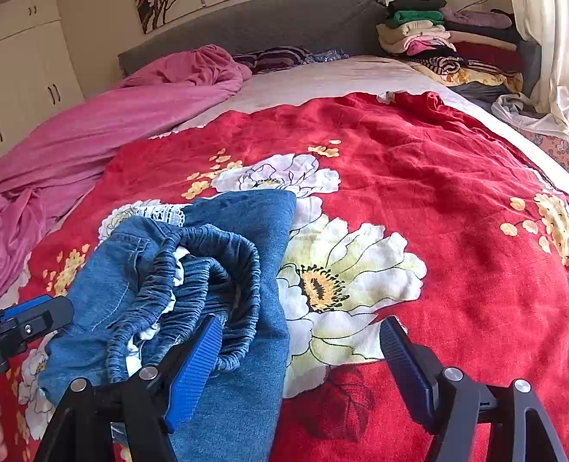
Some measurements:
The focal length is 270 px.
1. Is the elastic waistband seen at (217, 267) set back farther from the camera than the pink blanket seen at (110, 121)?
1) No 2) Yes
1
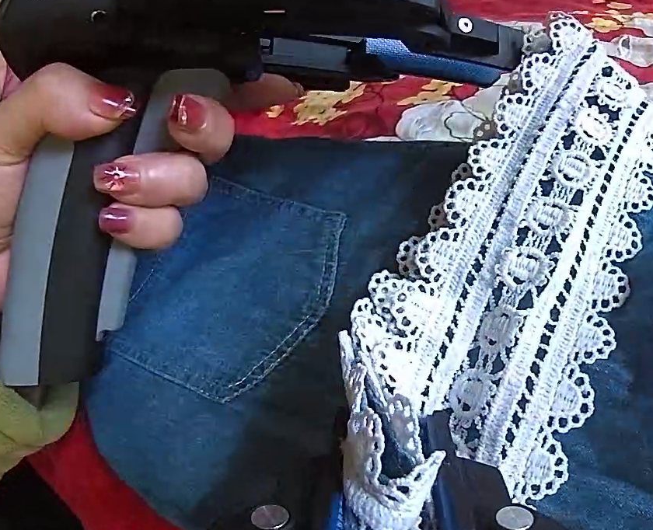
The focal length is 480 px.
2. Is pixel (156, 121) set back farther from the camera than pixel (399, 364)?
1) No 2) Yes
2
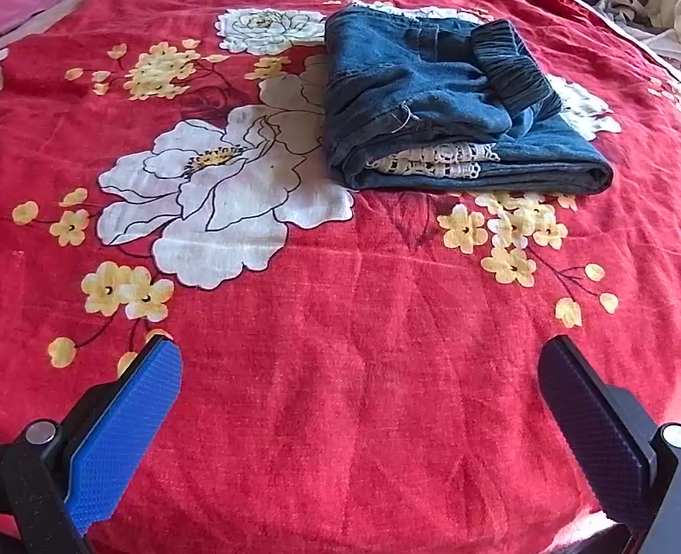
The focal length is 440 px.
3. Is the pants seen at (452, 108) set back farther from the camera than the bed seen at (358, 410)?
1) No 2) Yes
2
